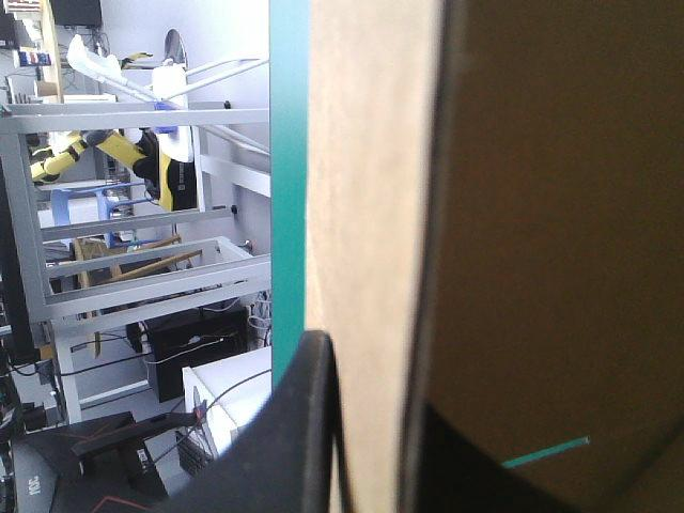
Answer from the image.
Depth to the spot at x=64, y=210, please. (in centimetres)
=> 344.5 centimetres
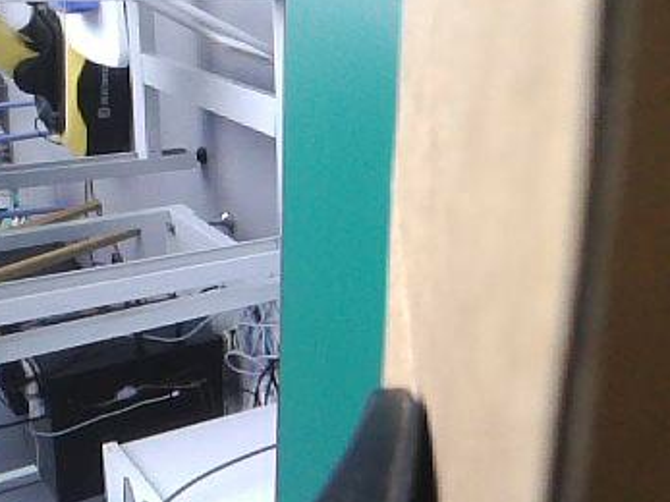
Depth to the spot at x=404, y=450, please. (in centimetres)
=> 9.9 centimetres
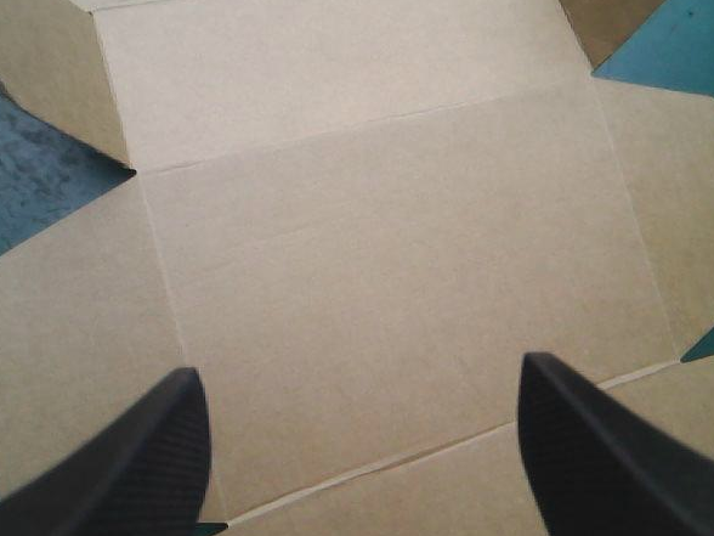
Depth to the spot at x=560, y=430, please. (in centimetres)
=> 9.9 centimetres
